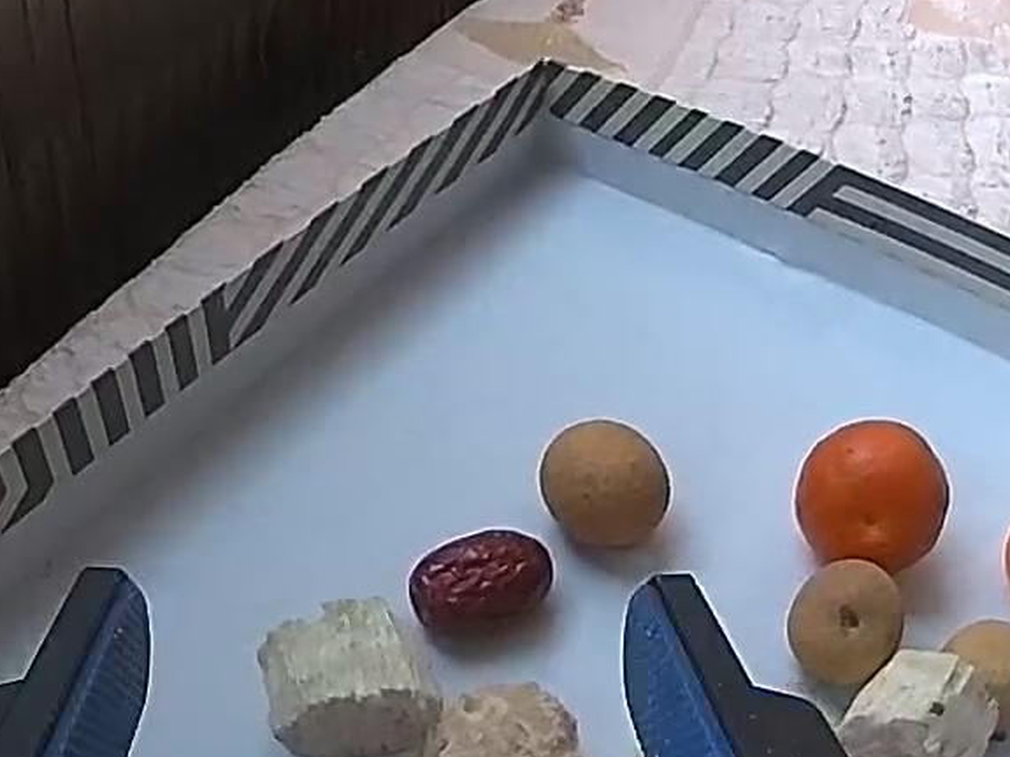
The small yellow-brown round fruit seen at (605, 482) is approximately 28 mm in width.
